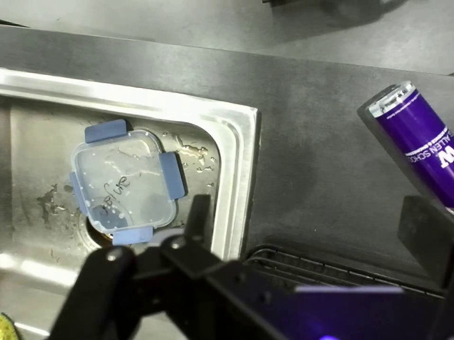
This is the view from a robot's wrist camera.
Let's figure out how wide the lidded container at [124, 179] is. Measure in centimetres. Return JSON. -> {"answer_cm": 20.4}
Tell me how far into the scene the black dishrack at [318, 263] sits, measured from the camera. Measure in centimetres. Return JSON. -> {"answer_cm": 38.8}
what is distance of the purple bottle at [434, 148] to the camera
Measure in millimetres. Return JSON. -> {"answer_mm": 340}
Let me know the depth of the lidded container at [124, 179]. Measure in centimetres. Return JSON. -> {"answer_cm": 59.5}
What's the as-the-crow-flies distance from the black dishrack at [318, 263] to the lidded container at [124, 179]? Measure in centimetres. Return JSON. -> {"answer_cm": 36.5}
